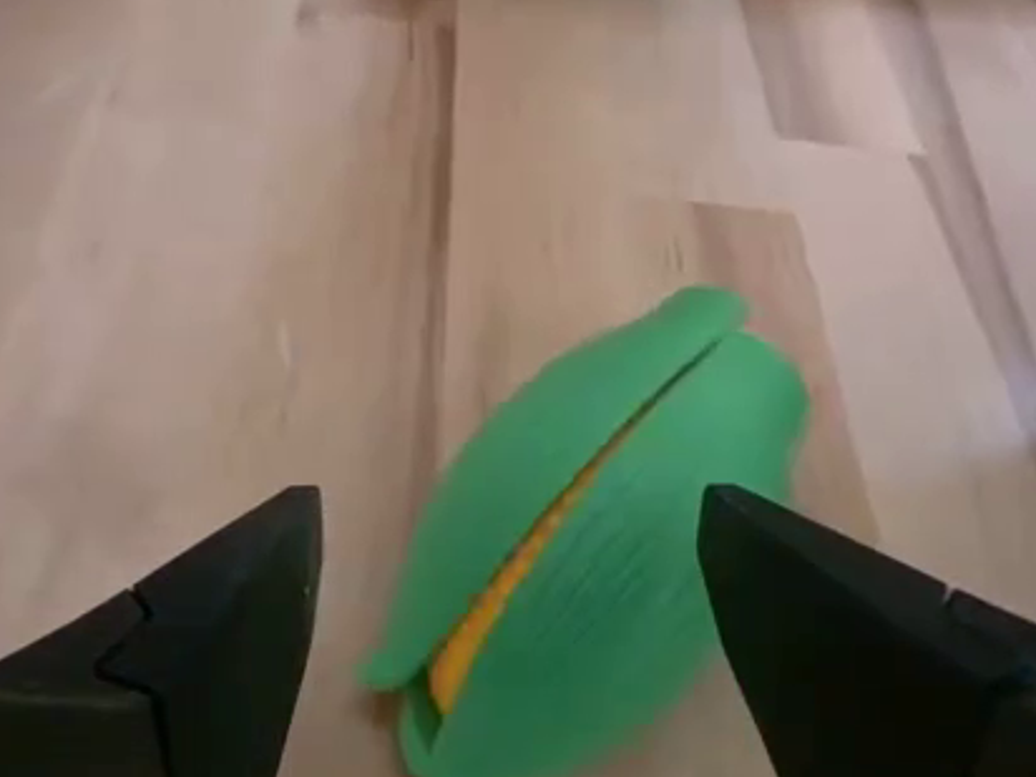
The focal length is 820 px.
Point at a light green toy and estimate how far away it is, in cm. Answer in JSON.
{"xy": [549, 644], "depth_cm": 12.6}
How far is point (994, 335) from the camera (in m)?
0.203
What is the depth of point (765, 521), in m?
0.092
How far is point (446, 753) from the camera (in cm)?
12.7
